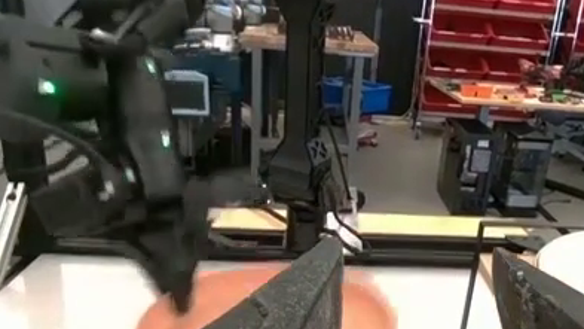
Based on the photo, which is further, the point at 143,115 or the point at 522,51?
the point at 522,51

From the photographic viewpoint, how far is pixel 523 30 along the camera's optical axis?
3.657m

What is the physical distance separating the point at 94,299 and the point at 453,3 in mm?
3653

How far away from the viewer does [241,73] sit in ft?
8.755

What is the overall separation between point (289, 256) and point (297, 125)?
0.602ft

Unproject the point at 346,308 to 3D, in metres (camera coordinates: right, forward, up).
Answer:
(0.065, 0.554, -0.168)

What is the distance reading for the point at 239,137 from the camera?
2863 mm

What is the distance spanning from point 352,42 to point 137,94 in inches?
97.19

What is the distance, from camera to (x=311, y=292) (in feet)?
0.254

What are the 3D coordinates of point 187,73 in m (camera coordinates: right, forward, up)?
(-0.509, 2.527, 0.455)

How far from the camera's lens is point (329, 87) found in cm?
345.7

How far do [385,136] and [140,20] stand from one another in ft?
12.816

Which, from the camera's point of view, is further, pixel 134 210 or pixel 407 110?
pixel 407 110

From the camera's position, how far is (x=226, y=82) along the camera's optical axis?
8.547ft

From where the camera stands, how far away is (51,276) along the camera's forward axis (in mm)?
634

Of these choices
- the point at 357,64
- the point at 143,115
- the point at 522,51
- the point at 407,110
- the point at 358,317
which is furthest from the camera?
the point at 407,110

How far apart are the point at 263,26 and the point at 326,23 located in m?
2.450

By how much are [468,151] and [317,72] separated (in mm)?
2315

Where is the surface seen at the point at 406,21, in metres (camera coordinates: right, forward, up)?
(0.952, 3.901, 1.183)

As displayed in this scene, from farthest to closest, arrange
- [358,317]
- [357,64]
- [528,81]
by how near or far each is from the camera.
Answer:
[528,81], [357,64], [358,317]

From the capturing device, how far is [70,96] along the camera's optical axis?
0.336 meters

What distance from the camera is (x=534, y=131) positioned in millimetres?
2881

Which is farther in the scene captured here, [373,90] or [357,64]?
[373,90]
